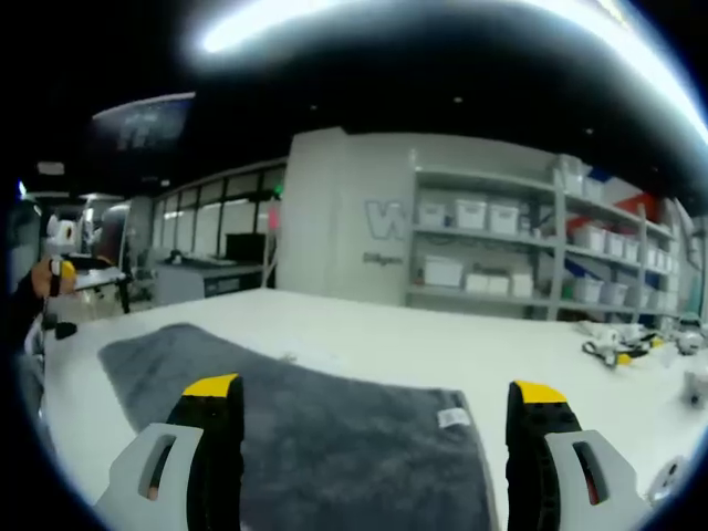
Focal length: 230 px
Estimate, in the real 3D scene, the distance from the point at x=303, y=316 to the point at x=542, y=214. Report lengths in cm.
around 285.2 cm
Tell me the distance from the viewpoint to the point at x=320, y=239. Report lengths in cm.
around 276.9 cm
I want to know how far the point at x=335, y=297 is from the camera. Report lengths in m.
around 2.901 m
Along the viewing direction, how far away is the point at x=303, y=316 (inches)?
around 30.7 in
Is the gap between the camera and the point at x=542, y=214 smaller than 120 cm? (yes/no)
no
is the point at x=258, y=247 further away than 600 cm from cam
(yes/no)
no
